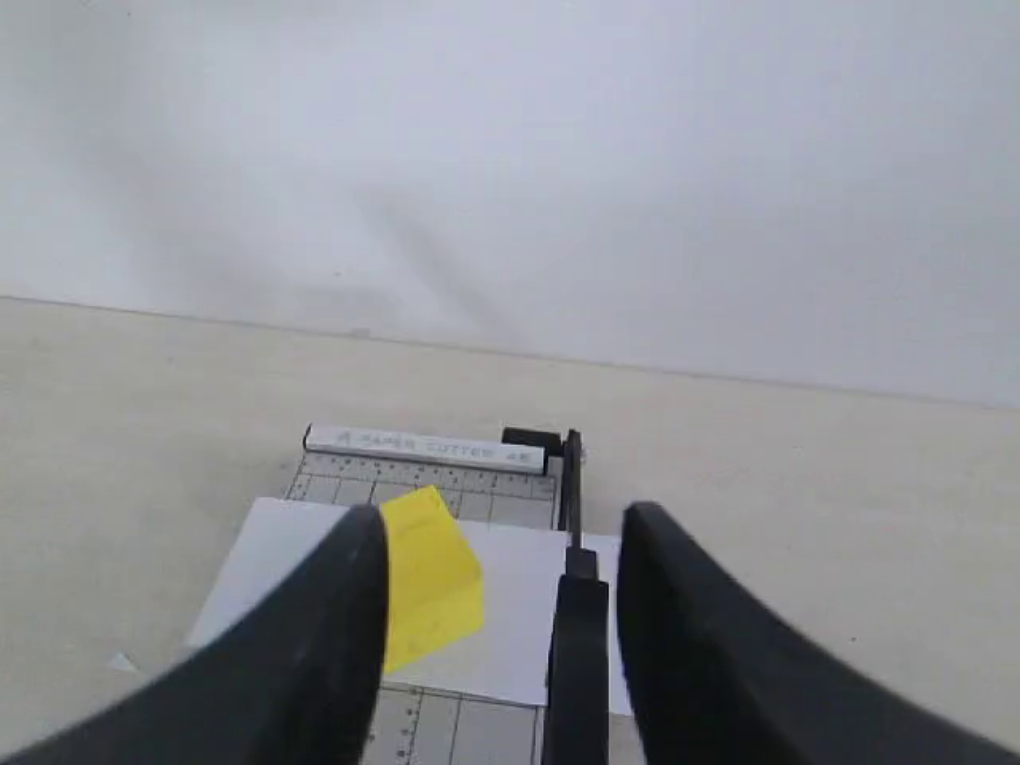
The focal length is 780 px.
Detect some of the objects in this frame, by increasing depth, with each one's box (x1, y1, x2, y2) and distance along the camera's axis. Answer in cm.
1. yellow block: [381, 486, 484, 673], 39.0 cm
2. white paper sheet: [188, 499, 633, 716], 42.4 cm

